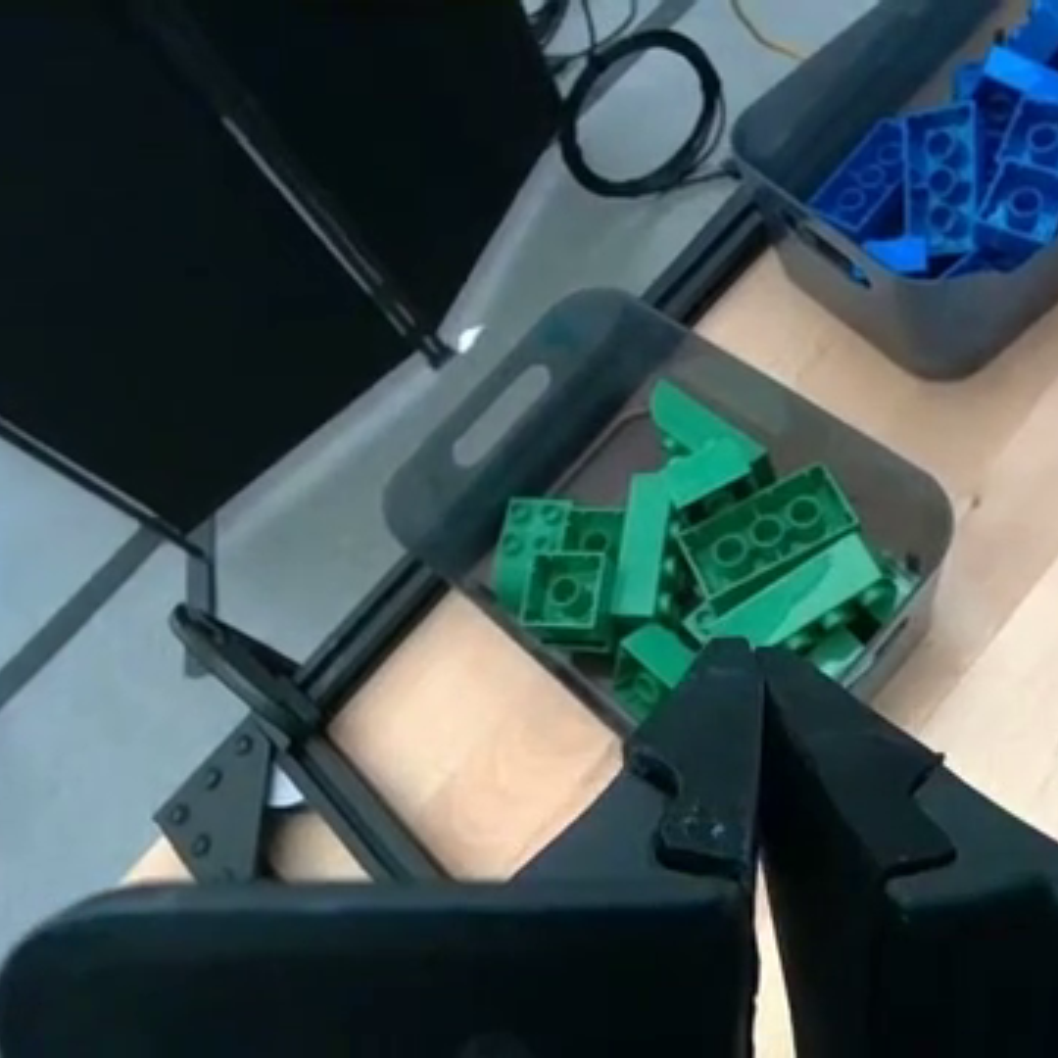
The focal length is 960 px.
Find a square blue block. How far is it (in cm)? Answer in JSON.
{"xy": [1030, 195], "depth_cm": 40.5}
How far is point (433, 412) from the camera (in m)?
1.602
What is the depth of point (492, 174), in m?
1.663
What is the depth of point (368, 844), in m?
0.395
